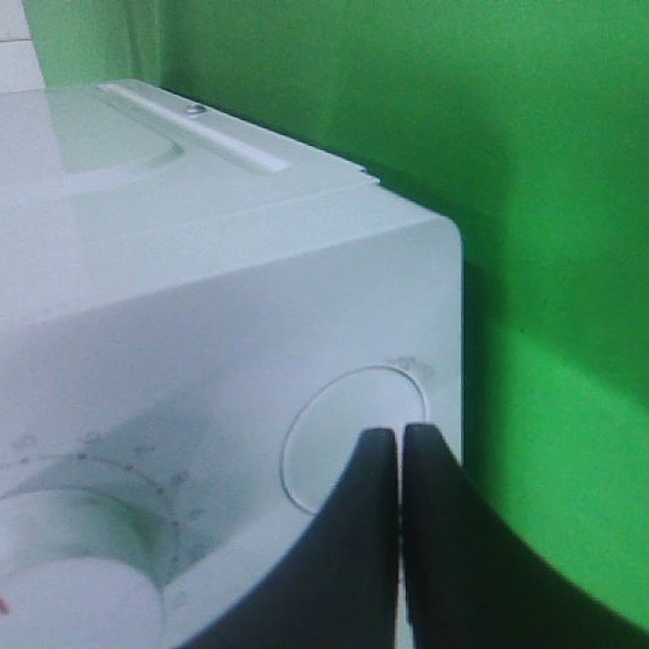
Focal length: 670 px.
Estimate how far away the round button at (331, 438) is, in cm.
12.7
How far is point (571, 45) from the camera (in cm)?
11.4
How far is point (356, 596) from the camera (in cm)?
6.7
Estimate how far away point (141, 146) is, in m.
0.19
